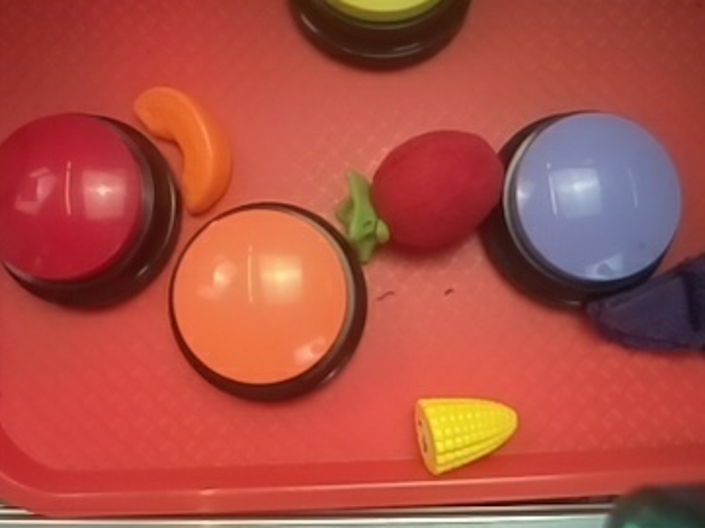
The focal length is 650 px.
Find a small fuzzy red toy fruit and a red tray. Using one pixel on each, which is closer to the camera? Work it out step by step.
Small fuzzy red toy fruit: pixel (438, 190), depth ≈ 25.5 cm
Red tray: pixel (358, 480), depth ≈ 28.2 cm
Compare the depths: 25.5 < 28.2
Closer: small fuzzy red toy fruit
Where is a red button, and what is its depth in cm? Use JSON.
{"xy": [71, 202], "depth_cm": 26.1}
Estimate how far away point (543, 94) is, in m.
0.30
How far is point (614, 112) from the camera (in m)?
0.30
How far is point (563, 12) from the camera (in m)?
0.30
